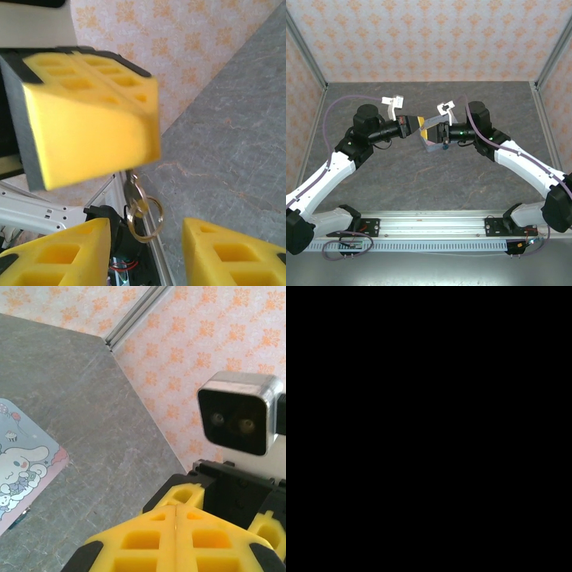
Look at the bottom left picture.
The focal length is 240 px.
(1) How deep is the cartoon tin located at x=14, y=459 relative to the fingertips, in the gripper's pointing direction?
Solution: To be level with the cartoon tin located at x=14, y=459, the gripper must still advance 6.9 inches.
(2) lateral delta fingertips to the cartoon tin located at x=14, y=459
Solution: The off-center distance of the cartoon tin located at x=14, y=459 from the gripper centerline is 8.0 inches left.
